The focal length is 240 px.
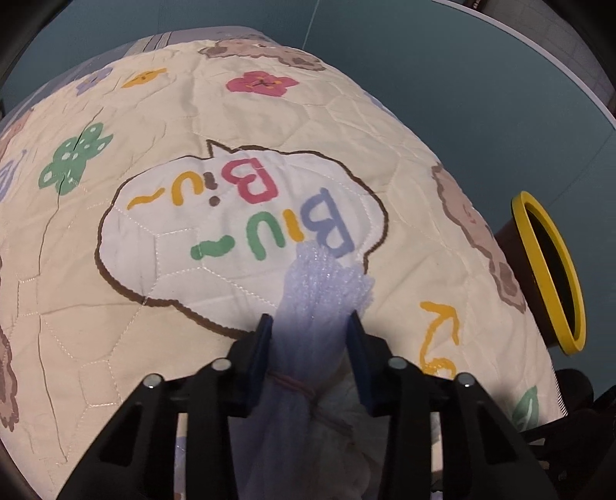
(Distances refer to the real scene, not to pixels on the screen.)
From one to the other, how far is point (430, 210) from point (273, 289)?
0.477 feet

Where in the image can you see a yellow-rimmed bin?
(554, 277)

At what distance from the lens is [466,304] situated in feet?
0.47

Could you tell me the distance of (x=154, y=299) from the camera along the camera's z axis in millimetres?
106

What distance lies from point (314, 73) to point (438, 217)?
27.1 cm

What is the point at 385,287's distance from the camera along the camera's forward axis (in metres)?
0.14

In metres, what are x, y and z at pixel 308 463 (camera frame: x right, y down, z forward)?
(0.000, 0.095, 0.082)

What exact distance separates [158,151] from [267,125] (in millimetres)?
98

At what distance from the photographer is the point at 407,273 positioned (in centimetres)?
14.6

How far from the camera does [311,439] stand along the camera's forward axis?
0.291ft

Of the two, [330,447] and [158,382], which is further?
[330,447]

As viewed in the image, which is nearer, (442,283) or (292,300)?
(292,300)

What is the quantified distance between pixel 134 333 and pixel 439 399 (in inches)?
5.57

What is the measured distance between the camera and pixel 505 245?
0.25 metres

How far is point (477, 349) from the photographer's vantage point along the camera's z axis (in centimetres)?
12.9

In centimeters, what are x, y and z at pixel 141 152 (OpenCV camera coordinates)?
(-13.6, -8.9, 14.2)

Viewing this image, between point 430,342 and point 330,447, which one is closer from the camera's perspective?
point 330,447

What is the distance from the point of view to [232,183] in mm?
146
